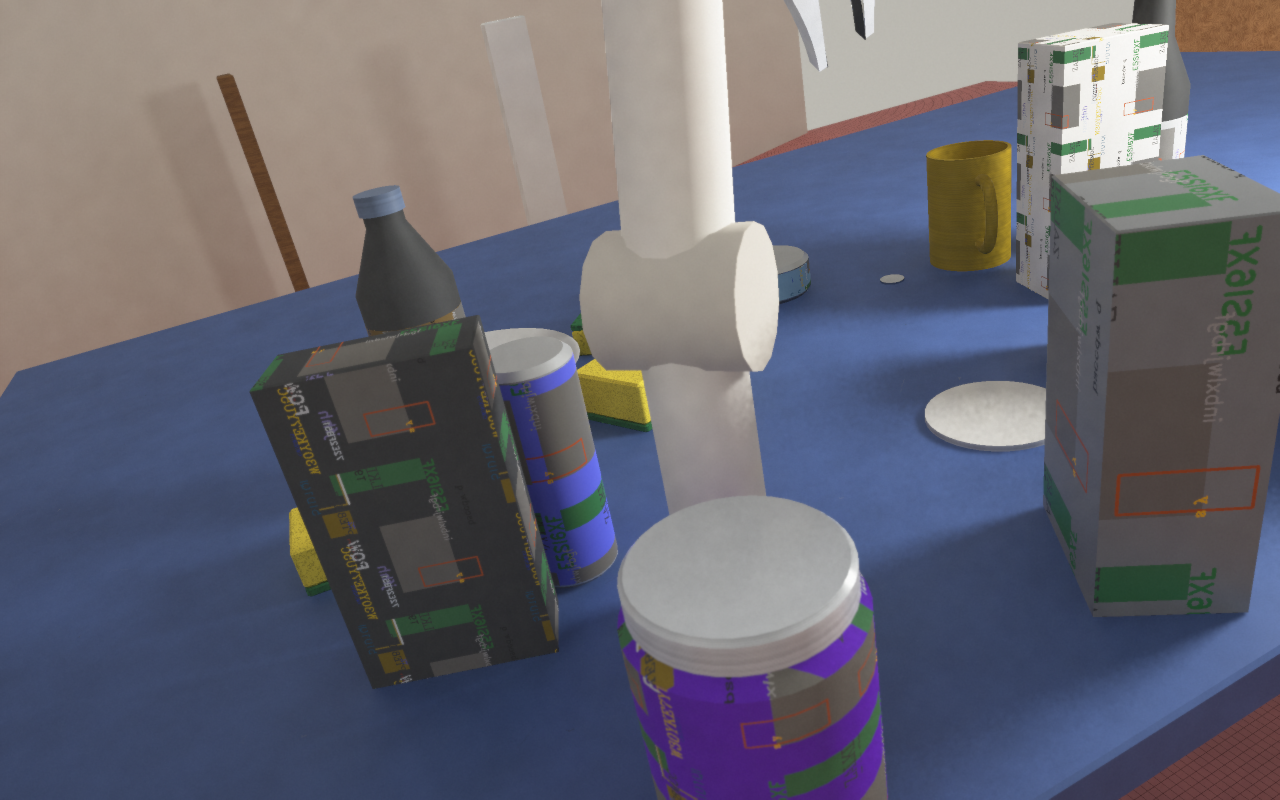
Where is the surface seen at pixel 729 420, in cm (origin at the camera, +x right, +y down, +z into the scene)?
(3.7, 0.9, 36.3)

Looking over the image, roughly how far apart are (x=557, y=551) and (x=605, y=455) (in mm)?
153

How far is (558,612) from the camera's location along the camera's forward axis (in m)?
0.466

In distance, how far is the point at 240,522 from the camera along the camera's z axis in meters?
0.623

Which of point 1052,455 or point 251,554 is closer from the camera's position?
point 1052,455

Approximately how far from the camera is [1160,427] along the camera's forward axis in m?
0.350

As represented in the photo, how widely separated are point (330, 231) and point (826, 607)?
335.4 cm

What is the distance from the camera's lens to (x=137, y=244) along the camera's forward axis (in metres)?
2.813

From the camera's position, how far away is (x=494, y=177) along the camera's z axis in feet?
12.543

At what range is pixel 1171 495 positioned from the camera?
0.362 meters

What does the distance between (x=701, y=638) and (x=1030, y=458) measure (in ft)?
1.125

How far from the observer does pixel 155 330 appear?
2897mm

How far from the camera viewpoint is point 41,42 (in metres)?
2.537

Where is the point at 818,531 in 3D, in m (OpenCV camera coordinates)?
(0.059, 0.044, 0.290)

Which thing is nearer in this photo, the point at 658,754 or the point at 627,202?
the point at 658,754

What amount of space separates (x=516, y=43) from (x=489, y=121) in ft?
5.050

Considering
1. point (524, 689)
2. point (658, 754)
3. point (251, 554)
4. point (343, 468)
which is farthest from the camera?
point (251, 554)

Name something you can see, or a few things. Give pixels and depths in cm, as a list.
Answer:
- can (557,457): 44.7 cm
- box (1081,120): 64.5 cm
